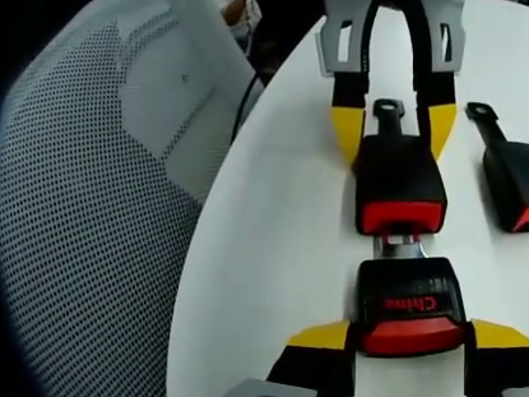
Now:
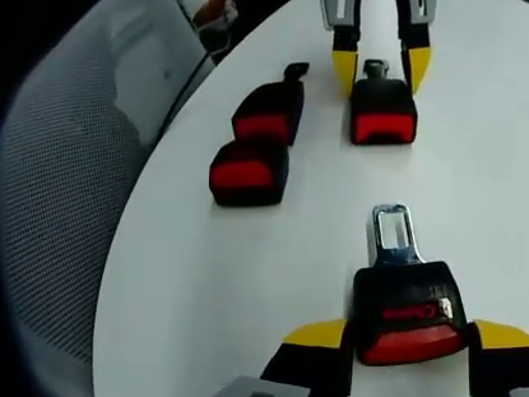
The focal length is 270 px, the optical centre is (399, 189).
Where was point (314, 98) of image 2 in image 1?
hidden
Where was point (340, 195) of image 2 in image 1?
[508, 302]
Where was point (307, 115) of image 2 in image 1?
hidden
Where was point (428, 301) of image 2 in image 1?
moved
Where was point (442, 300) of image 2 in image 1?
moved
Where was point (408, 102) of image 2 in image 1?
moved
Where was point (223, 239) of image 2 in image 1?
[376, 375]
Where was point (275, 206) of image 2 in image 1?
hidden
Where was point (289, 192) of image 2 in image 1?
hidden
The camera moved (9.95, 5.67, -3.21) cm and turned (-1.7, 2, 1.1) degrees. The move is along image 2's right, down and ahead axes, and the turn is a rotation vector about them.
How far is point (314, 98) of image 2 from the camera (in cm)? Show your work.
Match in image 1: hidden, so can't triangulate
Depth by eye ≈ 24.7 cm
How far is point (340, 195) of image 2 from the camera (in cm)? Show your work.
Match in image 1: (508, 302)
Lens distortion: too large to triangulate
Depth by eye ≈ 17.7 cm
